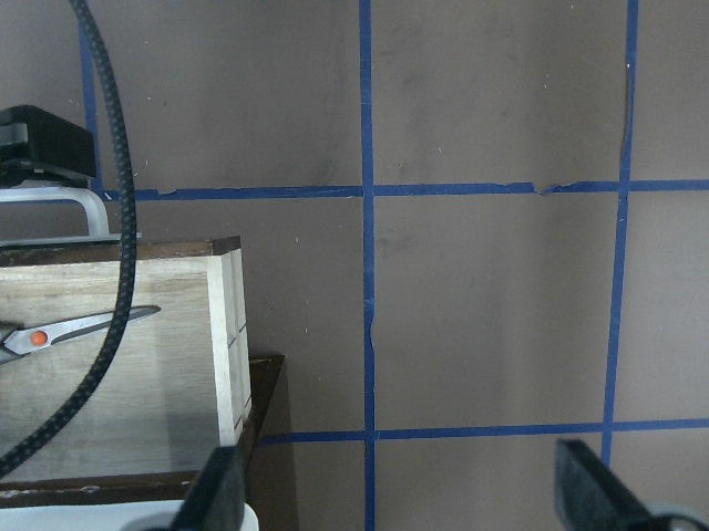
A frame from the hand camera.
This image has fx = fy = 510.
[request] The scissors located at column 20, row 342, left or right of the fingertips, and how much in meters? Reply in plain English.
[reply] 0.245 m left or so.
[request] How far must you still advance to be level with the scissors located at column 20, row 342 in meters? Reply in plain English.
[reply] Approx. 0.189 m.
